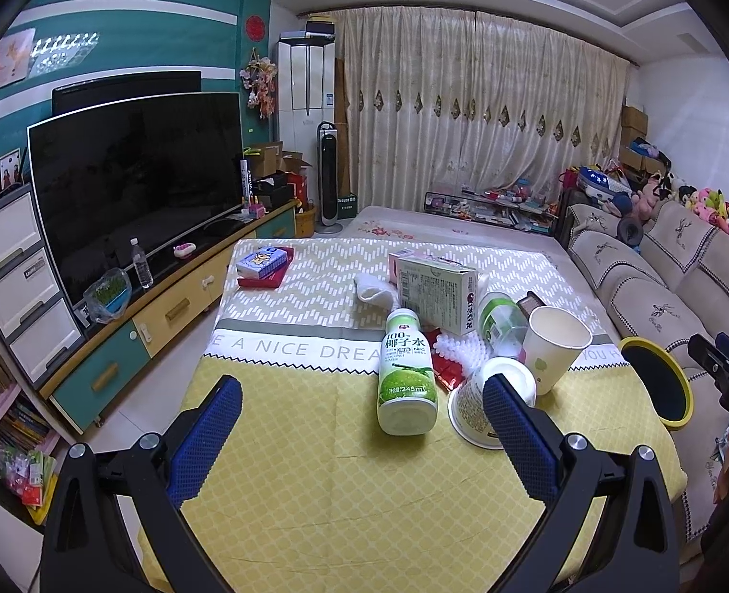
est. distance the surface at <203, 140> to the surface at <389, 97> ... 1.82 m.
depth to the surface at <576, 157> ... 2.12 m.
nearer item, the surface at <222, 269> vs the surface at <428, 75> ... The surface at <222, 269>.
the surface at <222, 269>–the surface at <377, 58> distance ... 2.43 m.
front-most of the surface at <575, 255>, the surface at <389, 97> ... The surface at <575, 255>.
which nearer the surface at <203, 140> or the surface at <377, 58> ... The surface at <203, 140>.
